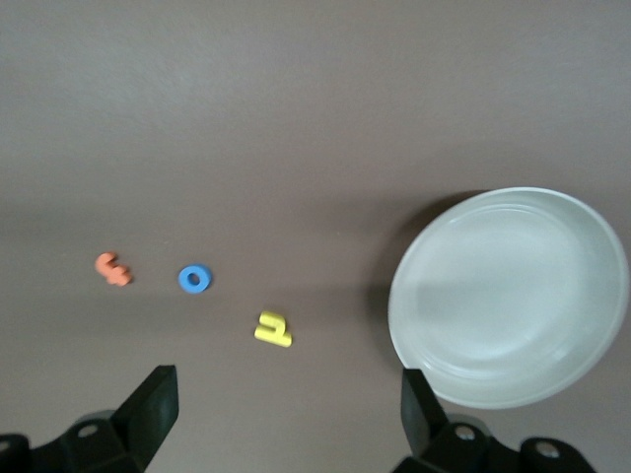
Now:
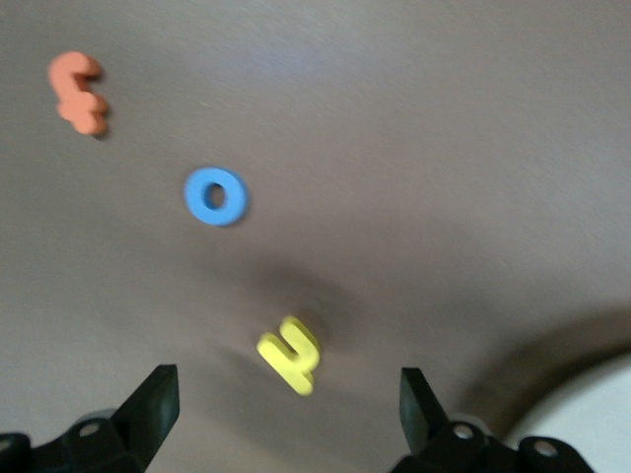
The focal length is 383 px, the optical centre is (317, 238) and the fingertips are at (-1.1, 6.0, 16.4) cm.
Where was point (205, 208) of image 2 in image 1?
[192, 286]
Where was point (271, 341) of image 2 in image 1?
[259, 329]
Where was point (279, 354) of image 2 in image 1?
[266, 333]
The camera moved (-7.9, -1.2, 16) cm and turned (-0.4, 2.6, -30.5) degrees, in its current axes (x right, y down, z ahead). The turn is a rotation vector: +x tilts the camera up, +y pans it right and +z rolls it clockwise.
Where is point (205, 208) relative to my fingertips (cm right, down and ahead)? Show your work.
Same point in image 1: (192, 286)
Lens distortion: small
With the camera's turn undone = (192, 286) rotated by (0.4, -2.6, 30.5) degrees = (167, 208)
Parallax in x = 167 - 205 = -38 px
Pixels from centre = 167 - 317 = -150 px
Depth = (focal length · move right - pixels from centre · move ahead) / parallax = (383 · (-7.9) - (-150) · 16) / (-38) = (-3025.7 - (-2400)) / (-38) = -625.7 / (-38) = 16.5 cm
Right of the camera = (x - centre x) · depth / focal length = (205 - 317) · 16.5 / 383 = -4.8 cm
Down from the camera = (y - centre y) · depth / focal length = (208 - 238) · 16.5 / 383 = -1.3 cm
Offset = (right, down, depth) - fingertips = (-4.8, -1.3, 16.5) - (-1.1, 6.0, 16.4) = (-3.7, -7.3, 0.1) cm
If I closed now, would that point be between the fingertips? no
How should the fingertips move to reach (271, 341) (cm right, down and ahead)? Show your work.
Same point in image 1: (259, 329)
Lens distortion: small
With the camera's turn undone = (259, 329) rotated by (0.4, -2.6, 30.5) degrees = (204, 280)
Parallax in x = 204 - 271 = -67 px
Pixels from centre = 204 - 317 = -113 px
Depth = (focal length · move right - pixels from centre · move ahead) / parallax = (383 · (-7.9) - (-113) · 16) / (-67) = (-3025.7 - (-1808)) / (-67) = -1217.7 / (-67) = 18.2 cm
Right of the camera = (x - centre x) · depth / focal length = (271 - 317) · 18.2 / 383 = -2.2 cm
Down from the camera = (y - centre y) · depth / focal length = (341 - 238) · 18.2 / 383 = 4.9 cm
Offset = (right, down, depth) - fingertips = (-2.2, 4.9, 18.2) - (-1.1, 6.0, 16.4) = (-1.1, -1.1, 1.8) cm
If I closed now, would that point be between the fingertips? no
